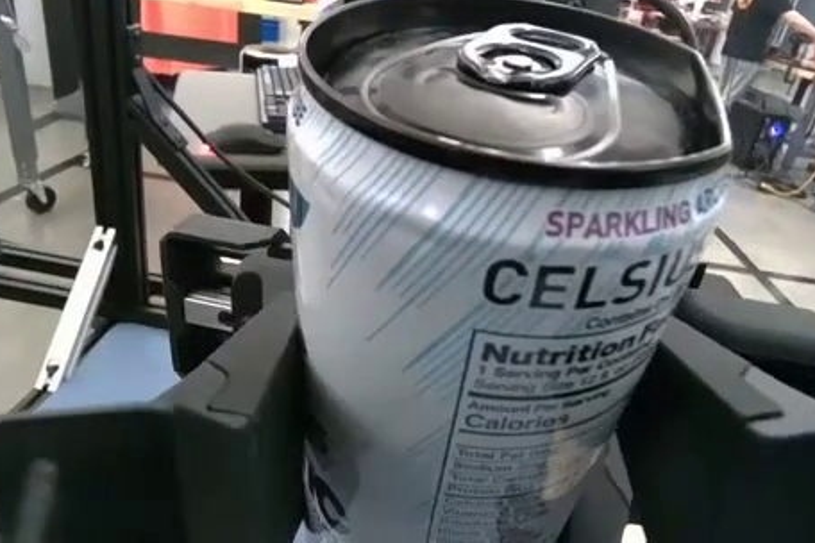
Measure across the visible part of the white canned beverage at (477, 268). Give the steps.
True size: about 4.8 cm
Opposite edges: (295, 268), (692, 268)
Apparent size = 692 - 295 = 397 px
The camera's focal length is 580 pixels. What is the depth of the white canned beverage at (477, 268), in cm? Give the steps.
Depth = focal length * true size / apparent size = 580 * 4.8 / 397 = 7.0 cm
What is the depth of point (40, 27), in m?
3.025
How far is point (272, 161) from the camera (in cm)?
87.4
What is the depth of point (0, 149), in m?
2.839
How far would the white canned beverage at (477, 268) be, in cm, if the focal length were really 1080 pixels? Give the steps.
Depth = focal length * true size / apparent size = 1080 * 4.8 / 397 = 13.1 cm
